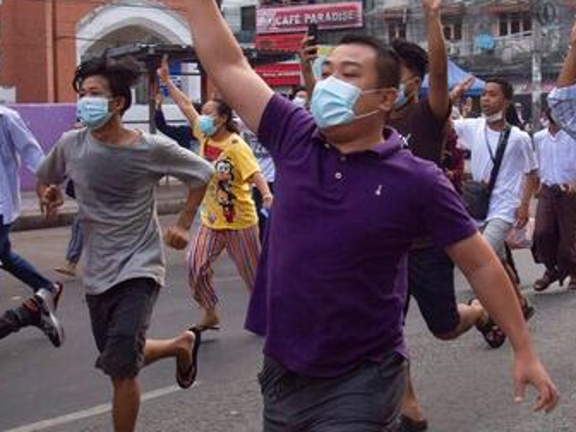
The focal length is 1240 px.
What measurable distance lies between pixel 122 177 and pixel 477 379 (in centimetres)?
276

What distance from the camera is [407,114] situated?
6.05 meters

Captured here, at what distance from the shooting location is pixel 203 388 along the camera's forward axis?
23.8 ft

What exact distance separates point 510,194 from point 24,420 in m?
3.25

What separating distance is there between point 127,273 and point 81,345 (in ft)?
11.1

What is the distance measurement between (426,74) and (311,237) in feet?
9.78

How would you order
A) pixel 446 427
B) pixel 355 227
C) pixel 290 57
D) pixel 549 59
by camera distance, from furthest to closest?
1. pixel 549 59
2. pixel 290 57
3. pixel 446 427
4. pixel 355 227

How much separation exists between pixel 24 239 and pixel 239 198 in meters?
8.99

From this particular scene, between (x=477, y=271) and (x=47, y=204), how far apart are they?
11.2 ft

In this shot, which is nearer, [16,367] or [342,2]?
[16,367]

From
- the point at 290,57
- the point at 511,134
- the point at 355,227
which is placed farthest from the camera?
the point at 290,57

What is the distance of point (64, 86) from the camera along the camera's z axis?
29707 millimetres

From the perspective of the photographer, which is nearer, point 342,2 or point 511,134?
point 511,134

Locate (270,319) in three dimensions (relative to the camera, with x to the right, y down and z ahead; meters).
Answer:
(-0.05, 0.29, 3.41)

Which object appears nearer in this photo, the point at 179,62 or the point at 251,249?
the point at 251,249

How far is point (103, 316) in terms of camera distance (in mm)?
5510

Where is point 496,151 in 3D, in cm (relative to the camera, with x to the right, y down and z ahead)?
(133, -41, 783)

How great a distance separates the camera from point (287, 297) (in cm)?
334

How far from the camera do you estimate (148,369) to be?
786 cm

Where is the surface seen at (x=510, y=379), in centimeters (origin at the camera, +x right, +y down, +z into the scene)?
(133, 98, 732)

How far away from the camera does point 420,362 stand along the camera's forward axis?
782 cm

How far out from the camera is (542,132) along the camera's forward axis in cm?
1208

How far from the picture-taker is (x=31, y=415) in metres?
6.68
